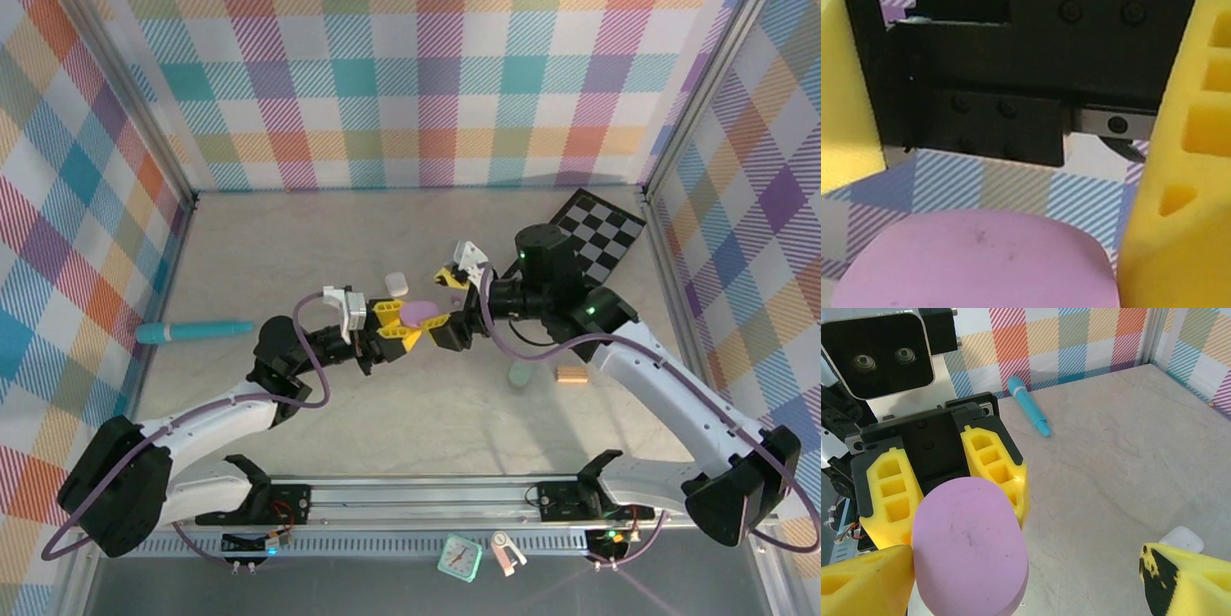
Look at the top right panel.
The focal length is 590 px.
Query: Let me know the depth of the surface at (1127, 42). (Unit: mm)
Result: Around 150 mm.
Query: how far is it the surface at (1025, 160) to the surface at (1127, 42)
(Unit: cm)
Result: 4.9 cm or so.
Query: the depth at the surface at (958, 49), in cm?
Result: Maybe 17.2 cm.
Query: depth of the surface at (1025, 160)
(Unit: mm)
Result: It's about 180 mm away.
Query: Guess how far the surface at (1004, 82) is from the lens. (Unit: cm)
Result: I'd say 17.2 cm.
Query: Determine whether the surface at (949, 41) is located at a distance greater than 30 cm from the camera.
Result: no
